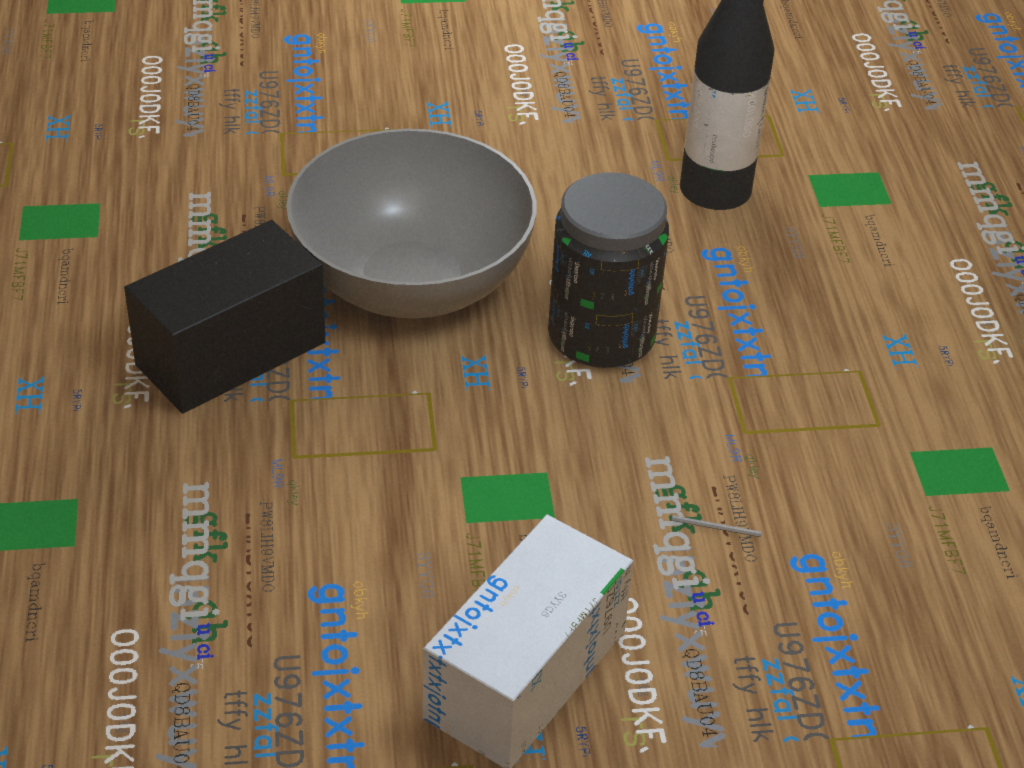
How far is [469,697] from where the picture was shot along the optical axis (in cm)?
109.0

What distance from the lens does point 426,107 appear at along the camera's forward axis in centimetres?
159.7

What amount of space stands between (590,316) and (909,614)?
0.31 metres

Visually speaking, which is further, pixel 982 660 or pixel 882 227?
pixel 882 227

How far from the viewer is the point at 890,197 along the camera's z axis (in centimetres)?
153.0

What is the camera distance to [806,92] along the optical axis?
1634 mm

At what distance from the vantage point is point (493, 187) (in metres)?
1.45

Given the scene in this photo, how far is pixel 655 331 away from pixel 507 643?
0.36 m

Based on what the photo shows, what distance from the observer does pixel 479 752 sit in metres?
1.12

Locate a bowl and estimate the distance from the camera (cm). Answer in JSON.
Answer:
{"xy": [412, 220], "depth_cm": 146.9}

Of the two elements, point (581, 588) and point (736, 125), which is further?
point (736, 125)

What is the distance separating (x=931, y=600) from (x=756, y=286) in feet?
1.06

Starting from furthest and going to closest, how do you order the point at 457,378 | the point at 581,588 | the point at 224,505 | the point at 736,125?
the point at 736,125, the point at 457,378, the point at 224,505, the point at 581,588

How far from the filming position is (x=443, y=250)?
145.4cm

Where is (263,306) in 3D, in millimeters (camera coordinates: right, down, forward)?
(-176, -55, 1309)

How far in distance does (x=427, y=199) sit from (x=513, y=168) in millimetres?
85

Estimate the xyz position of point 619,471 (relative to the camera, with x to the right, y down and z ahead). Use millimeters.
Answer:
(75, 61, 1295)

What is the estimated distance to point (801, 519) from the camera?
1.27 m
